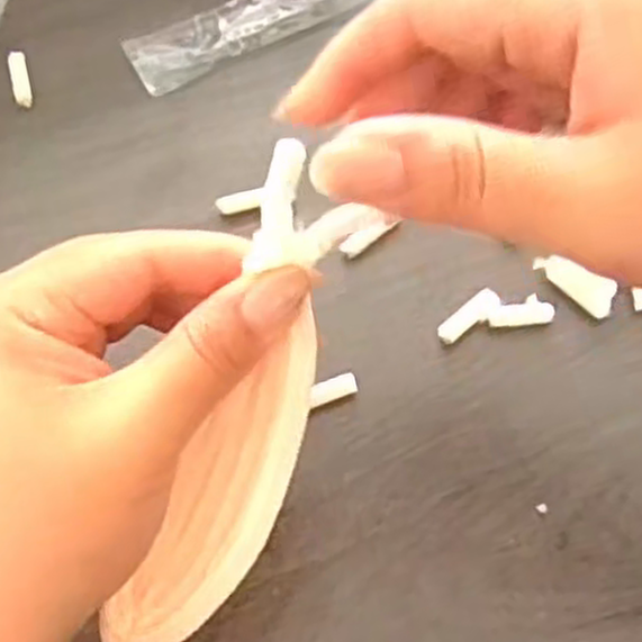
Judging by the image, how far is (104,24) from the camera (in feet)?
1.345

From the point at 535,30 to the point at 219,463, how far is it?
0.444ft

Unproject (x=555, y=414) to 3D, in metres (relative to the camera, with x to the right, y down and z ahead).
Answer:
(0.082, 0.033, 0.316)

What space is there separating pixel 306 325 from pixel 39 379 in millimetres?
70

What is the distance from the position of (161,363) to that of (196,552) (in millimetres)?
61

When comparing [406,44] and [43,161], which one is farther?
[43,161]

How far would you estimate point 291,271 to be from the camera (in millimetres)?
223

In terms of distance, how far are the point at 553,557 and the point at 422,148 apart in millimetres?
168

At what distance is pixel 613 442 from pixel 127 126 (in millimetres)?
235

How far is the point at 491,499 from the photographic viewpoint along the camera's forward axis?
0.301 m

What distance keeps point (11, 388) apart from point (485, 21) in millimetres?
131

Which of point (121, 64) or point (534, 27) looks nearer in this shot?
point (534, 27)

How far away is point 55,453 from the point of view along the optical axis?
0.635 feet

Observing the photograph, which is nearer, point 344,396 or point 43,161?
point 344,396

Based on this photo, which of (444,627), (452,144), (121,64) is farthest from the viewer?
(121,64)

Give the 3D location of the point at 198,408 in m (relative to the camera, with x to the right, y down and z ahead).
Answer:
(-0.030, 0.021, 0.212)

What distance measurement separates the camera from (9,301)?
20.3cm

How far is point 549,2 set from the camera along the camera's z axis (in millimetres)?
178

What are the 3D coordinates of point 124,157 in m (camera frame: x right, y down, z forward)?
(-0.084, -0.069, 0.371)

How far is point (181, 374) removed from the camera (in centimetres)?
21.0

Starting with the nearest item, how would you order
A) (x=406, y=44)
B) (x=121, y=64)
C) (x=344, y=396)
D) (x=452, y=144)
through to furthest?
(x=452, y=144) < (x=406, y=44) < (x=344, y=396) < (x=121, y=64)

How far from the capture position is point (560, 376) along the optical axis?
0.323 meters

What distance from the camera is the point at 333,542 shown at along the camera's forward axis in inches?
11.52
